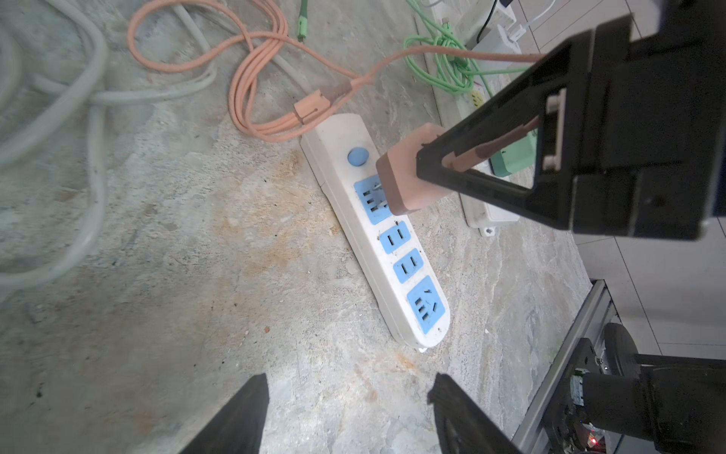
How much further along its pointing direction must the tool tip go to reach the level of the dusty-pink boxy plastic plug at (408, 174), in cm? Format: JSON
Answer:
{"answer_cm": 11.3}
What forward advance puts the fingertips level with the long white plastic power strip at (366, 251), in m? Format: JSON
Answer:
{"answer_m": 0.110}
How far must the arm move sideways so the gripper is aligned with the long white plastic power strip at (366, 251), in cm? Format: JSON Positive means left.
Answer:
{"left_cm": -1.1}
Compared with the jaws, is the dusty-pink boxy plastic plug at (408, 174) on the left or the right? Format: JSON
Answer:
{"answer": "right"}
